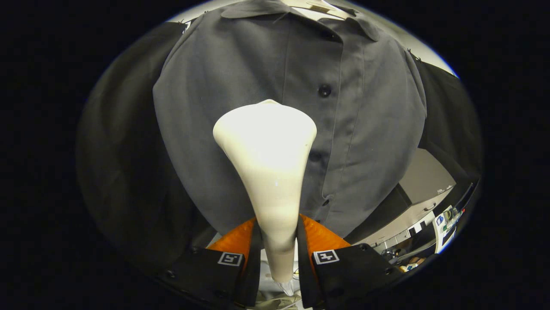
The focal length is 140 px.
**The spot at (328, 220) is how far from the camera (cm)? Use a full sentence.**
The estimated depth of the spot at (328, 220) from the camera is 28.7 centimeters.

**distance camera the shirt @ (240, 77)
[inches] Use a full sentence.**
From the lens, the shirt @ (240, 77) is about 5.4 inches away.

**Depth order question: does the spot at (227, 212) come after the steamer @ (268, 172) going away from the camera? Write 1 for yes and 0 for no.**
1

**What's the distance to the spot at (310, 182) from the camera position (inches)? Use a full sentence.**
Along the camera's viewing axis, the spot at (310, 182) is 8.8 inches out.

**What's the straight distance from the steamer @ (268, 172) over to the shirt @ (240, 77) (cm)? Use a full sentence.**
The direct distance between the steamer @ (268, 172) and the shirt @ (240, 77) works out to 13.2 centimeters.

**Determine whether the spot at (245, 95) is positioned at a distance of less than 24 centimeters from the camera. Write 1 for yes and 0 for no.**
1

